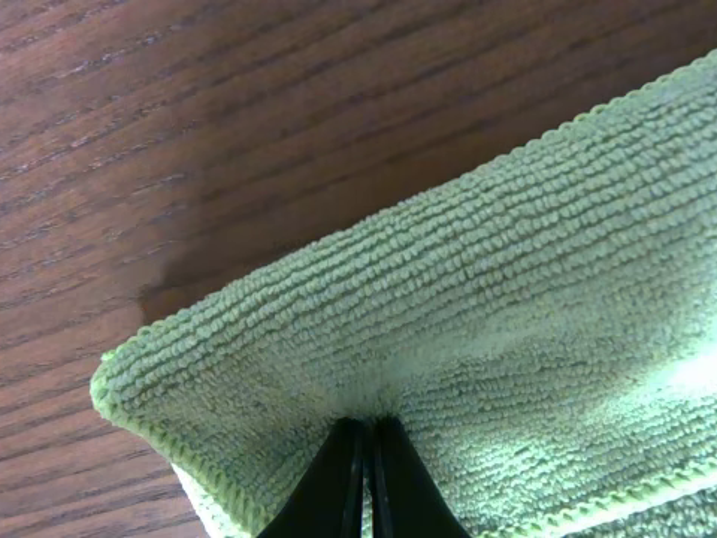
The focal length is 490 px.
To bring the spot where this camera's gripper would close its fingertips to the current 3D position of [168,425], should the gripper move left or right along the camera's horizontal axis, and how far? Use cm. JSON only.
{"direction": "left", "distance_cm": 3.4}

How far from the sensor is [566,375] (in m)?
0.083

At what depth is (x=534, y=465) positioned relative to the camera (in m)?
0.089

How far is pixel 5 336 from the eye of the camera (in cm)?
10.2

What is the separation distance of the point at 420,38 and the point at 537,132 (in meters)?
0.026

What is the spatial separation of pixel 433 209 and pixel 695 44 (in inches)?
2.06

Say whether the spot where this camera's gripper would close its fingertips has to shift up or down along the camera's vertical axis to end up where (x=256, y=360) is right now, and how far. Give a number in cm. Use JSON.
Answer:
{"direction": "up", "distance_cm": 1.9}

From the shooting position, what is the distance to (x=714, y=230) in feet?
0.240

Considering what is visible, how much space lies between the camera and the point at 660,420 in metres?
0.086

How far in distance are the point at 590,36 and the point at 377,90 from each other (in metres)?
0.037

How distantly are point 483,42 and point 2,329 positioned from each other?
0.111 metres

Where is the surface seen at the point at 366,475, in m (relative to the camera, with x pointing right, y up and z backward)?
(0.001, -0.035, -0.082)

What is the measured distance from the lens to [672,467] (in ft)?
0.284

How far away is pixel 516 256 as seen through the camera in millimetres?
75

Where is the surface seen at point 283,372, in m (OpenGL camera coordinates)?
(-0.013, -0.018, -0.082)

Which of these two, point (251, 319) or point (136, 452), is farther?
point (136, 452)

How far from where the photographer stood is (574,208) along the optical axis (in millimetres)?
73

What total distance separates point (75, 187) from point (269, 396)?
0.056m

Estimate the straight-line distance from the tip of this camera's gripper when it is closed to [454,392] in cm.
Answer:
2.2

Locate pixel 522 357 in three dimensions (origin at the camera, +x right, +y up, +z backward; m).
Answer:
(0.028, -0.015, -0.082)

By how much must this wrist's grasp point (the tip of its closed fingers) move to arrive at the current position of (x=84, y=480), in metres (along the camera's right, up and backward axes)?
(-0.061, -0.013, -0.011)

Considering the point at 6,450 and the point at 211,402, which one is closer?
the point at 211,402

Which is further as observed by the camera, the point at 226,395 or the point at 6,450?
the point at 6,450

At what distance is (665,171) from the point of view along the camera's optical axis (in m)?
0.072

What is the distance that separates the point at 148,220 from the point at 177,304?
17mm
